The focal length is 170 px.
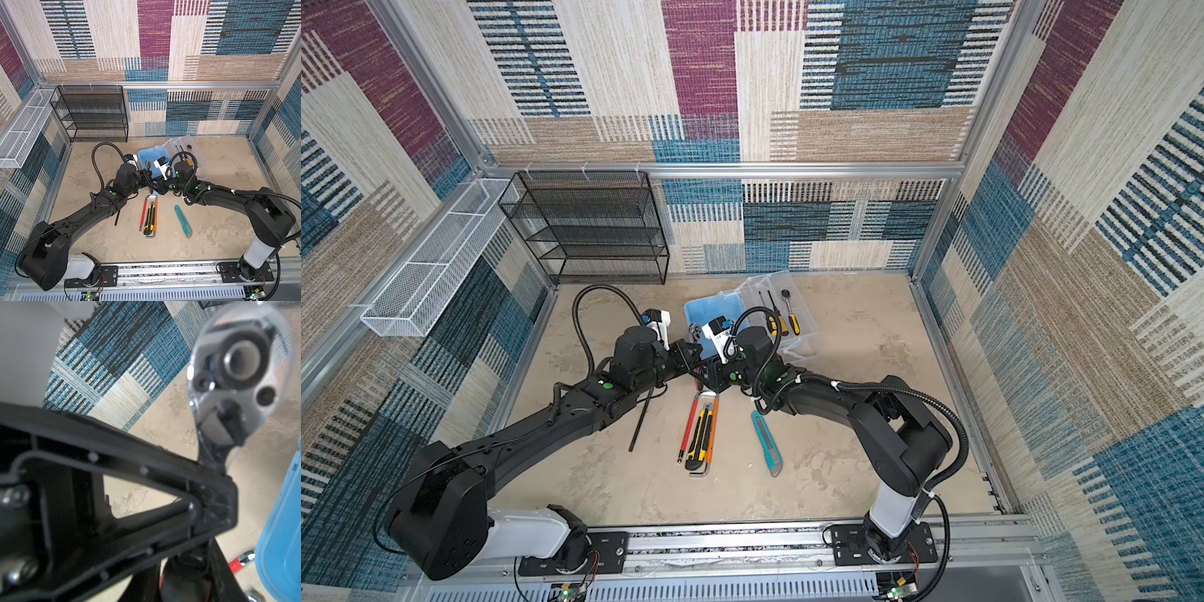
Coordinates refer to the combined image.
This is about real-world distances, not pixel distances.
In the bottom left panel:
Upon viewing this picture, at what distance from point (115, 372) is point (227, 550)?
52.6 centimetres

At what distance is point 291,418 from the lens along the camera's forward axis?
21.6cm

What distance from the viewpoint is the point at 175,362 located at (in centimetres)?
58.7

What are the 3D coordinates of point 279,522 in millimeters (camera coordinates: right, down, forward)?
(107, 56, 124)

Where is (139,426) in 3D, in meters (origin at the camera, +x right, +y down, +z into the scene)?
(-0.028, -0.071, 0.525)

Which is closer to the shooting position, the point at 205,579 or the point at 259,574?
the point at 205,579

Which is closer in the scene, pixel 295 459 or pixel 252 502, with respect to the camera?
pixel 295 459

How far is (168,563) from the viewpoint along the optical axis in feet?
0.25

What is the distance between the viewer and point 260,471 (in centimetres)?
21.5

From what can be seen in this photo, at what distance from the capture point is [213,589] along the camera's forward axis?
62 millimetres

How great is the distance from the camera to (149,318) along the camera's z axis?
51.0cm

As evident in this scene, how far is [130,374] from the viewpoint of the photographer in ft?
1.84

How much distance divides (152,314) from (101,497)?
58.1 cm

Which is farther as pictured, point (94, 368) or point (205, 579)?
point (94, 368)

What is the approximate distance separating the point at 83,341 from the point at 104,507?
526mm

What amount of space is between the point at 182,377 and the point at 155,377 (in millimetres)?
121

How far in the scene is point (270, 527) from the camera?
0.12 m

